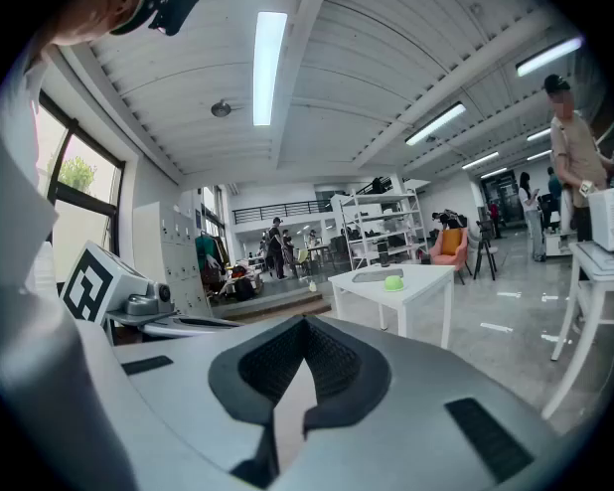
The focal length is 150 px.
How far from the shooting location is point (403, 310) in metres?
0.603

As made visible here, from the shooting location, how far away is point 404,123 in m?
1.730

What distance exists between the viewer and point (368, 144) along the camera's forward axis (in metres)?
2.619

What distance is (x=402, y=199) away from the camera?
3.501 meters

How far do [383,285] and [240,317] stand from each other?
2.255 metres

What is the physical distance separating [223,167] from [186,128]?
116.9 cm

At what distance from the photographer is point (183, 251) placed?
5.417 ft

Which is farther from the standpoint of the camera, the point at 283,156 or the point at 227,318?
the point at 283,156

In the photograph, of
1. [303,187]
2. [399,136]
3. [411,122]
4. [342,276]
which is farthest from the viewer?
[303,187]

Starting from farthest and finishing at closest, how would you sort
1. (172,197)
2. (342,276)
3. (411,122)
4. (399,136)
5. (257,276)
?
(257,276)
(399,136)
(172,197)
(411,122)
(342,276)

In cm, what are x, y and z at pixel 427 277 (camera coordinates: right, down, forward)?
(71.6, 19.7, 74.3)

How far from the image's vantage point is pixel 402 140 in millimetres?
2495

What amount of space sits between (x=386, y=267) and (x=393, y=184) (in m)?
3.732

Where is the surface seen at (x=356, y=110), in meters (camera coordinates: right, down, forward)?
(0.733, -1.994, 1.700)

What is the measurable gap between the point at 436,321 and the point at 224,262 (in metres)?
3.882

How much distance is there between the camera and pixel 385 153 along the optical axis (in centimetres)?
302.2

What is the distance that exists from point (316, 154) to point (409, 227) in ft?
8.884

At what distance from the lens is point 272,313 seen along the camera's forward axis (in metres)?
2.350

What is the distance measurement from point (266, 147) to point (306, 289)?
2769 mm

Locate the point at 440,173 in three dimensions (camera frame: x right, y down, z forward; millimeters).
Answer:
(4780, -2536, 3961)

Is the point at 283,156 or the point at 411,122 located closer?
the point at 411,122

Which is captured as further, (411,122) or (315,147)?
(315,147)

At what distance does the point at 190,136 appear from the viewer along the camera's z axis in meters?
1.508
